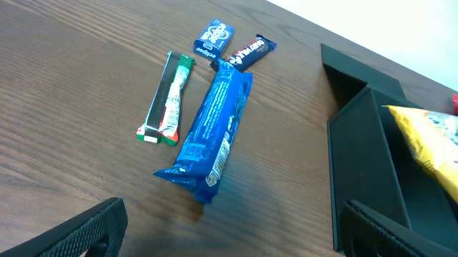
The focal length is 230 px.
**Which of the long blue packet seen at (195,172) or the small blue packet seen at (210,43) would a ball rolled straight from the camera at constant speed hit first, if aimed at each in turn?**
the long blue packet

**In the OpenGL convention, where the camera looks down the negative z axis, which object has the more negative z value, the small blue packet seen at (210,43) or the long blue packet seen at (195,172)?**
the small blue packet

